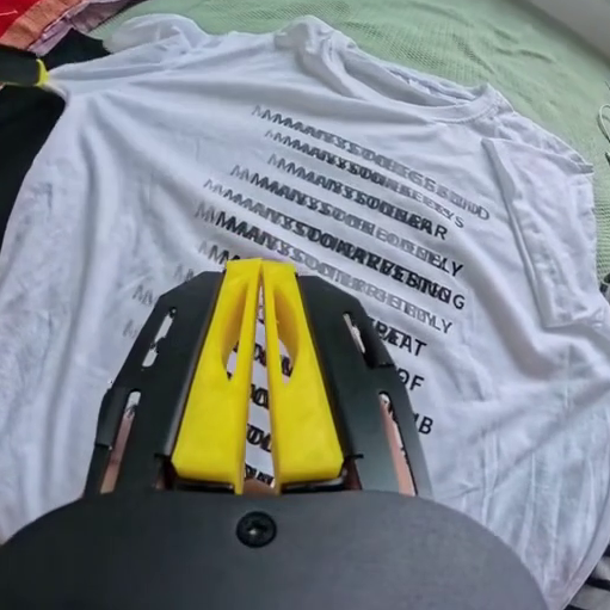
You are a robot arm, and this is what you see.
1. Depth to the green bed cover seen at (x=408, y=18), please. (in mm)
413 mm
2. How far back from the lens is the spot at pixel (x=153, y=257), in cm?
21.9 cm
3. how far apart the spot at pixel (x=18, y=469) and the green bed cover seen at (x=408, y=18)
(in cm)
75.1 cm
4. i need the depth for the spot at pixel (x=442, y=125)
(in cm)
30.4 cm
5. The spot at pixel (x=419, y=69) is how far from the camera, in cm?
35.0 cm
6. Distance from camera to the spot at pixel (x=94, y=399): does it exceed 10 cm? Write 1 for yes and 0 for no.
1
